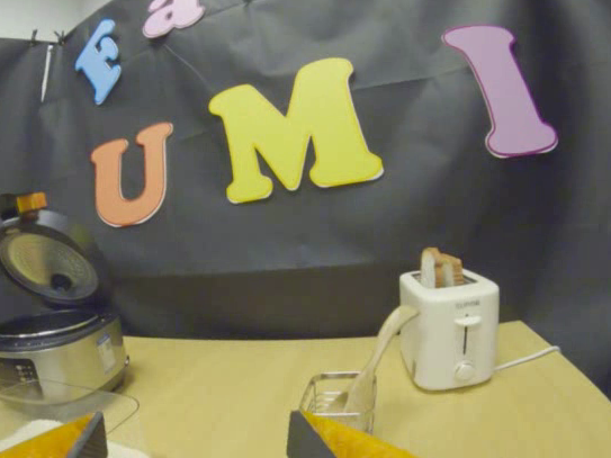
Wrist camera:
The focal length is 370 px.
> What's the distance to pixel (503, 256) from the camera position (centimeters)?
approximately 69.3 cm
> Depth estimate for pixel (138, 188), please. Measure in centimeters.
approximately 93.3 cm
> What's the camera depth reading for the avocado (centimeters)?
not in view
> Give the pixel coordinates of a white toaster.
(450, 330)
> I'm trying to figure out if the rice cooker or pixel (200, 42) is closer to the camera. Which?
the rice cooker
